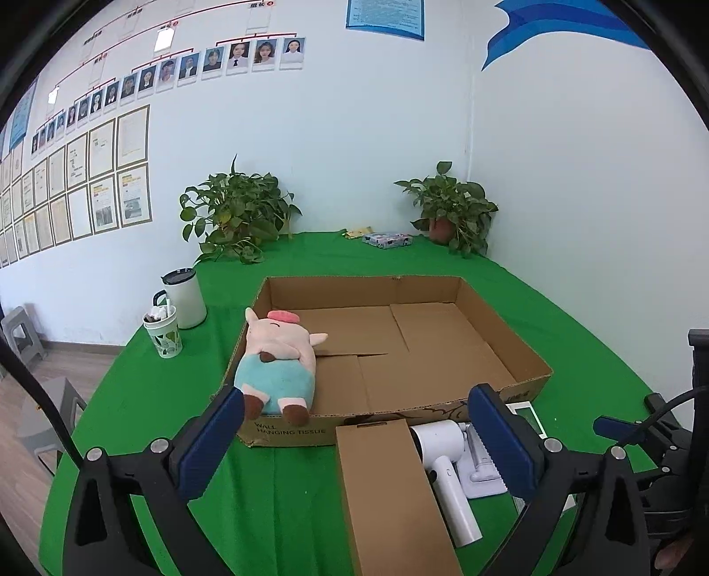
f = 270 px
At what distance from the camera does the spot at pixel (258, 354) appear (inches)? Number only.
12.6
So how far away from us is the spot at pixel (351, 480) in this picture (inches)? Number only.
8.9
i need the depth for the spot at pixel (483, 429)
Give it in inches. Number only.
3.7
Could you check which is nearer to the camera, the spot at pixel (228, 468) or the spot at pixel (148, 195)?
spot at pixel (228, 468)
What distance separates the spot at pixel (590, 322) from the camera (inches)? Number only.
23.4
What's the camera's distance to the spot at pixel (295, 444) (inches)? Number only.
12.4
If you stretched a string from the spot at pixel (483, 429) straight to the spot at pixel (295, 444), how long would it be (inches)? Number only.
11.2
